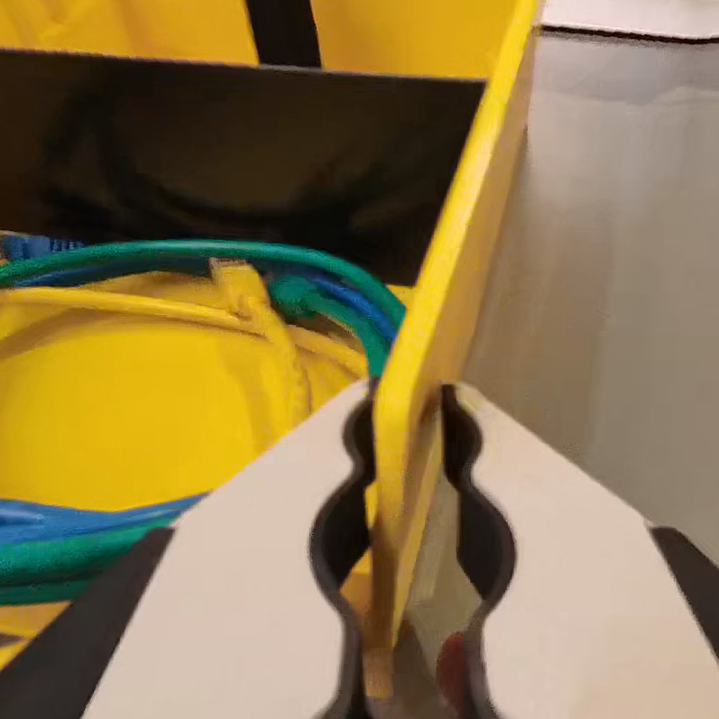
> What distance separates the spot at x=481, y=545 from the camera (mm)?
The camera is 99 mm from the spot at x=481, y=545.
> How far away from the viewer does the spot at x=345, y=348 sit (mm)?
Close to 234 mm.
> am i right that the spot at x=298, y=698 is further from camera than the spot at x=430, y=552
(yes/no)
No.
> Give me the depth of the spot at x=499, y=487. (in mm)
Somewhere near 100 mm.
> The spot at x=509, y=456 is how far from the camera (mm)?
The camera is 107 mm from the spot at x=509, y=456.
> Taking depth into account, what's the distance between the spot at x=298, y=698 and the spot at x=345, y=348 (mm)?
That's roughly 169 mm.
